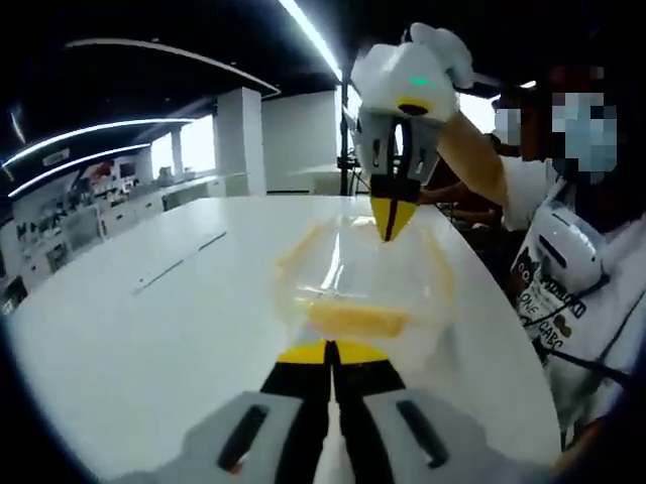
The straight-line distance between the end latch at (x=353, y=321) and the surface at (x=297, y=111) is 533.0 centimeters.
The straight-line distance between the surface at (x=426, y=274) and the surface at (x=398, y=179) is 18.4 centimeters.
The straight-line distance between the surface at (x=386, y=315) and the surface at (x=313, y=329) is 8.6 centimeters.
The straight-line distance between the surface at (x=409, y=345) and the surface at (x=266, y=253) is 30.1 centimeters.
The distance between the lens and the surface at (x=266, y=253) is 39.7 centimeters.
